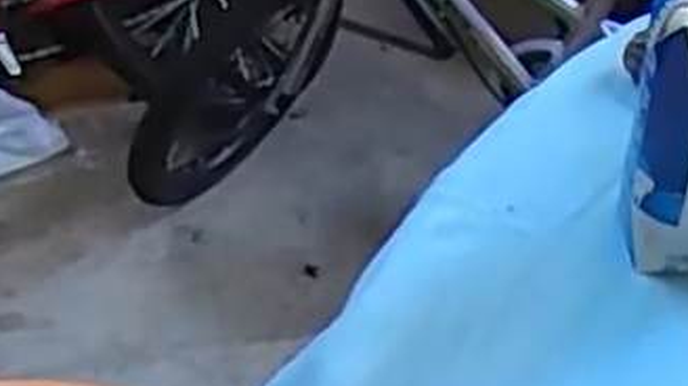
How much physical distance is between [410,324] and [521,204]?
0.081 m

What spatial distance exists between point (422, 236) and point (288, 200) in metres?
1.491

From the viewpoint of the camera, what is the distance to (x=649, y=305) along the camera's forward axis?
1.361ft

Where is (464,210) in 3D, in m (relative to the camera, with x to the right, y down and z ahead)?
(0.045, 0.007, 0.451)

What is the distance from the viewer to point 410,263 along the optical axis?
0.425 meters

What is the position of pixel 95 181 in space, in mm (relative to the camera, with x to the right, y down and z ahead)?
(-366, -18, 1872)

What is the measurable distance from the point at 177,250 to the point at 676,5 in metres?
1.455

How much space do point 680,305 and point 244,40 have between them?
1.347m

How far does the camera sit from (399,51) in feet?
7.605

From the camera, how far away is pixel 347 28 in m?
2.291

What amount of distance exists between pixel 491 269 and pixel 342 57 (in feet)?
6.095

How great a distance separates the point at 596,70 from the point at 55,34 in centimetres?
146.2

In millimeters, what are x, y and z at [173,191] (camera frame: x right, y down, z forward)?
(-239, -2, 1772)

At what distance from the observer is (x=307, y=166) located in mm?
2013

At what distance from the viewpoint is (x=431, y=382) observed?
14.89 inches

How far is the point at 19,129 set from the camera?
1900 millimetres

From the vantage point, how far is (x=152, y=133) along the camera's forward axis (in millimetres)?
1771

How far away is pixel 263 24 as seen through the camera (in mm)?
1677
